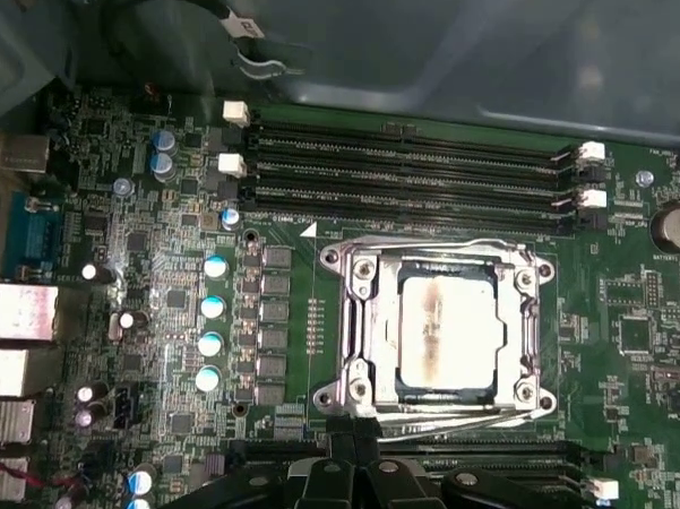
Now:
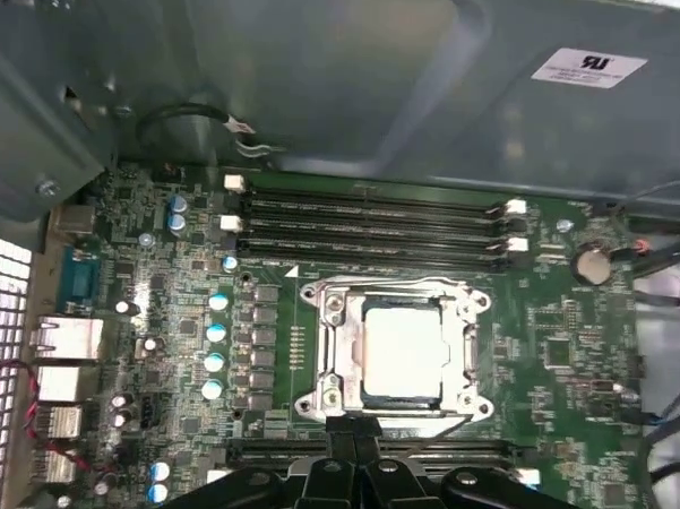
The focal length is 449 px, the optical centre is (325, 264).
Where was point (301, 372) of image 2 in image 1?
[321, 357]
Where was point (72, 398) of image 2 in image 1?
[19, 392]
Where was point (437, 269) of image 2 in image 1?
[489, 230]
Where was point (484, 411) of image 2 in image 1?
[546, 406]
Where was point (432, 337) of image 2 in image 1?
[485, 314]
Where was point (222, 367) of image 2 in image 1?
[220, 349]
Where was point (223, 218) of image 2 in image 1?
[221, 158]
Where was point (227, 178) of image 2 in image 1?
[227, 105]
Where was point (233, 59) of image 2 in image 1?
out of view
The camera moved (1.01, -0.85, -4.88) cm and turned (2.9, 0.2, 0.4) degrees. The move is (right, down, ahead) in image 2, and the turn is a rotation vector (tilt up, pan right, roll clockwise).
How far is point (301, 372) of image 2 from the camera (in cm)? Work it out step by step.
Match in image 1: (321, 357)
Lens distortion: small
With the camera's turn undone = (321, 357) rotated by (-2.9, -0.2, -0.4) degrees = (320, 381)
Disparity in x = 320 - 301 = 19 px
Pixels from centre = 320 - 325 = -5 px
Depth = (focal length · move right - pixels from centre · move ahead) / disparity = (449 · 1.01 - (-5) · (-4.88)) / 19 = (453.49 - 24.4) / 19 = 429.09 / 19 = 22.6 cm
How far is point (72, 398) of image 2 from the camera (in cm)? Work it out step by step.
Match in image 1: (19, 392)
Lens distortion: small
With the camera's turn undone = (19, 392) rotated by (-2.9, -0.2, -0.4) degrees = (13, 419)
Disparity in x = 13 - 72 = -59 px
Pixels from centre = 13 - 325 = -312 px
Depth = (focal length · move right - pixels from centre · move ahead) / disparity = (449 · 1.01 - (-312) · (-4.88)) / (-59) = (453.49 - 1522.56) / (-59) = -1069.07 / (-59) = 18.1 cm
